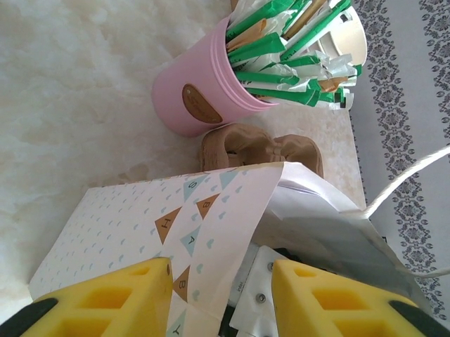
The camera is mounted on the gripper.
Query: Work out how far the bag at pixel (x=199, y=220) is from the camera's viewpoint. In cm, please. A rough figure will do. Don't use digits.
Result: Thirteen centimetres
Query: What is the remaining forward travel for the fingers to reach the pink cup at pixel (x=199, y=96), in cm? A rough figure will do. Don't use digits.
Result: Twenty-four centimetres
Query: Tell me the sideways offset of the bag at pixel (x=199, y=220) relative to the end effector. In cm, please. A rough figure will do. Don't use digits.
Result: One centimetre left
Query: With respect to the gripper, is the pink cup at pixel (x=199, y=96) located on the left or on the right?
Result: Left
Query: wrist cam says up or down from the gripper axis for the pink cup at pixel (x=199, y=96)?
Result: Up
